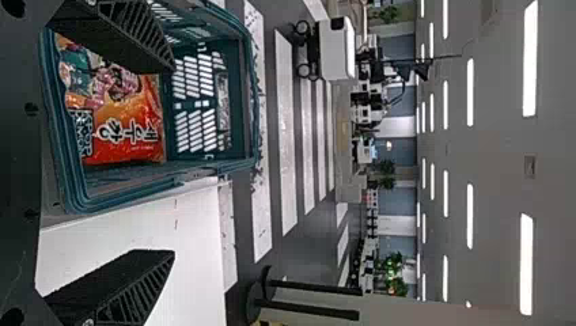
<question>Let me know the depth of the spot at x=560, y=147. In m, please.</question>
<answer>2.79 meters, roughly.</answer>
<question>what depth is the spot at x=29, y=165 at
In m, please.</question>
<answer>Around 0.13 meters.</answer>
<question>Does the gap between the lens and the spot at x=41, y=237 exceed 0.56 meters?</question>
<answer>Nope</answer>
